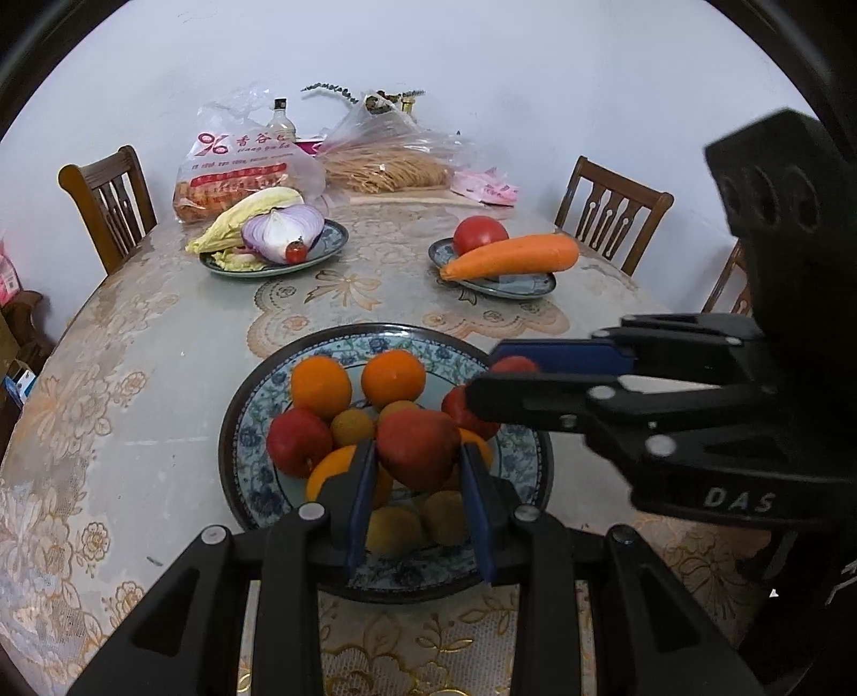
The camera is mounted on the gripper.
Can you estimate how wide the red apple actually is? around 2.9 centimeters
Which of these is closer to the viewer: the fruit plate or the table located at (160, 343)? the fruit plate
